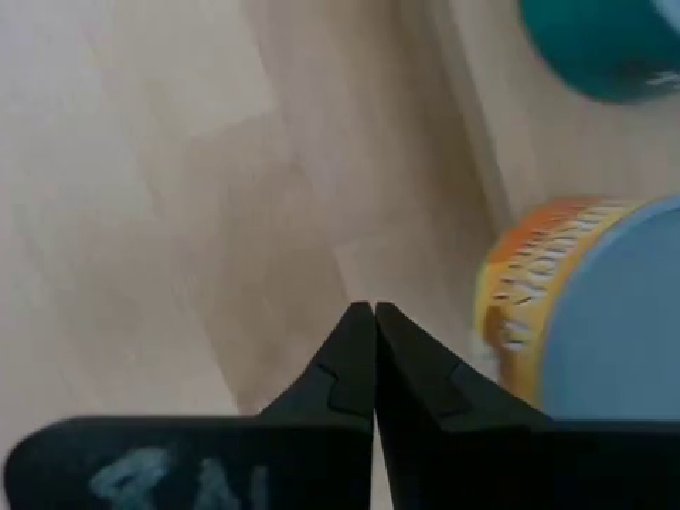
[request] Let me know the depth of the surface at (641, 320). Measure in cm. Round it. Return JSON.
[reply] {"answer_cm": 10}
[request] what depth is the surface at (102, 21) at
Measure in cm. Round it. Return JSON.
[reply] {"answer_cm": 13}
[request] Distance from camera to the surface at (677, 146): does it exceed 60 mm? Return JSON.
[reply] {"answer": true}
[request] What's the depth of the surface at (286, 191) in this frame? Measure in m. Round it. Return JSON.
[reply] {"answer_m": 0.15}
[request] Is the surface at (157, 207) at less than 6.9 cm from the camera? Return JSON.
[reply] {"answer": false}
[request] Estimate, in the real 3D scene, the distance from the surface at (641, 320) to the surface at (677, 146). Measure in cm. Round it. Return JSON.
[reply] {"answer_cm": 6}
